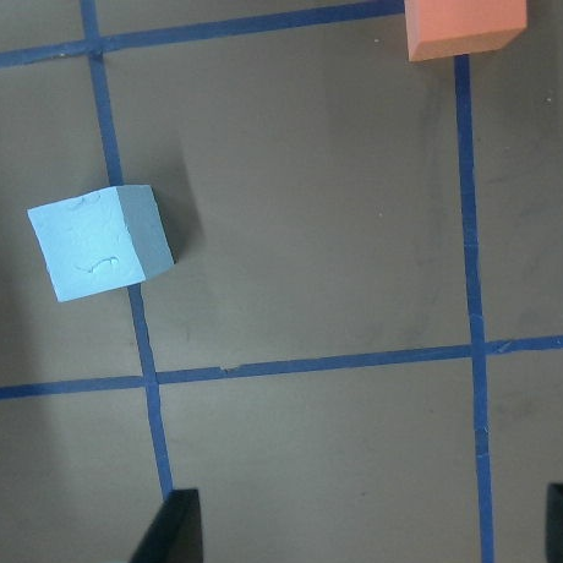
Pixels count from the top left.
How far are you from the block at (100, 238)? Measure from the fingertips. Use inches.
10 inches
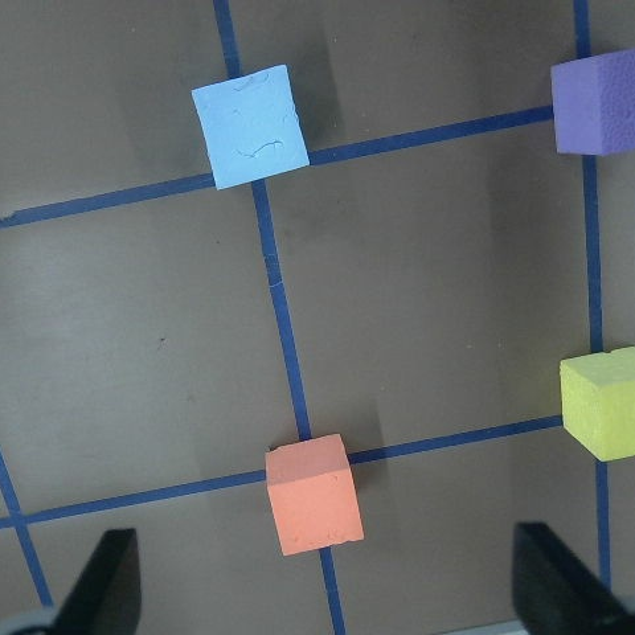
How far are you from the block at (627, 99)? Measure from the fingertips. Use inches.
14 inches
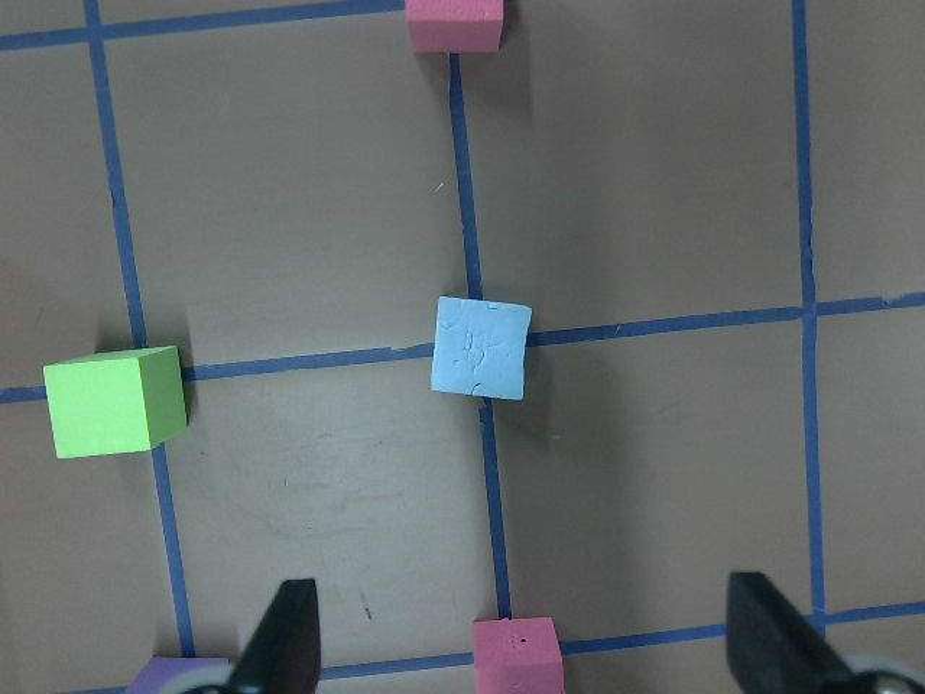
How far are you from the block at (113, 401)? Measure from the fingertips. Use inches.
14 inches
